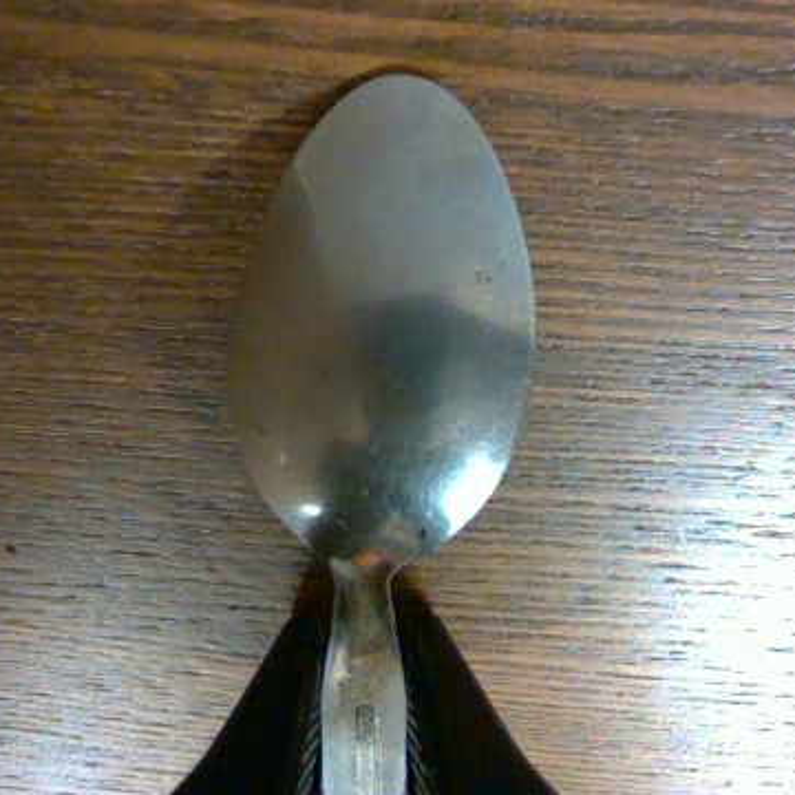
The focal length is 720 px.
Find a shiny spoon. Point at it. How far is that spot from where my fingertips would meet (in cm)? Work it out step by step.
Where the fingertips would meet: at (364, 652), depth ≈ 9.5 cm
Shiny spoon: at (385, 323), depth ≈ 7.0 cm
Forward = object depth - fingertip depth = 7.0 - 9.5 = -2.5 cm
Right of the fingertips ≈ 0.2 cm
Down from the fingertips ≈ -4.1 cm
Straight-line distance = sqrt(forward^2 + right^2 + down^2) = sqrt((-2.5)^2 + 0.2^2 + (-4.1)^2) = 4.8 cm
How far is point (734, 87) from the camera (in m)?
0.066
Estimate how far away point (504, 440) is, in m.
0.078
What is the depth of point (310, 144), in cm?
6.6
